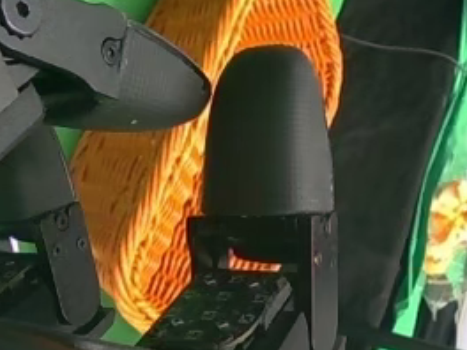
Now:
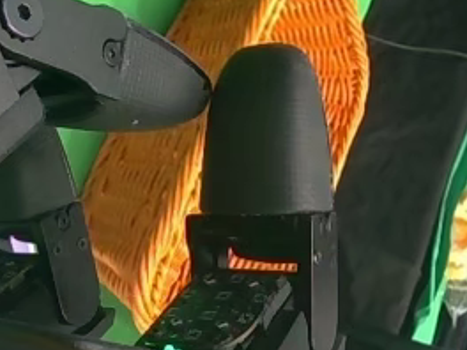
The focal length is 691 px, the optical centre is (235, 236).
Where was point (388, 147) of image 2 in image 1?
[364, 144]
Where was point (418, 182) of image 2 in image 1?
[394, 178]
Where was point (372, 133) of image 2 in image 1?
[349, 131]
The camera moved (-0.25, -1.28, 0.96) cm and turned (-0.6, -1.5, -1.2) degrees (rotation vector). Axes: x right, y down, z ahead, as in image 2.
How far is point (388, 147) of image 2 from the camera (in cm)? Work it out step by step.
Same point in image 1: (364, 144)
Lens distortion: small
Corrected for the turn = (364, 144) rotated by (0.6, 1.5, 1.2) degrees = (385, 139)
Shift in y = 139 - 147 = -8 px, too small to triangulate
Depth by eye: about 102.8 cm
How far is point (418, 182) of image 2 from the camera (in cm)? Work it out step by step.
Same point in image 1: (394, 178)
Lens distortion: small
Corrected for the turn = (394, 178) rotated by (0.6, 1.5, 1.2) degrees = (415, 174)
Shift in y = 174 - 182 = -8 px, too small to triangulate
Depth by eye: about 98.9 cm
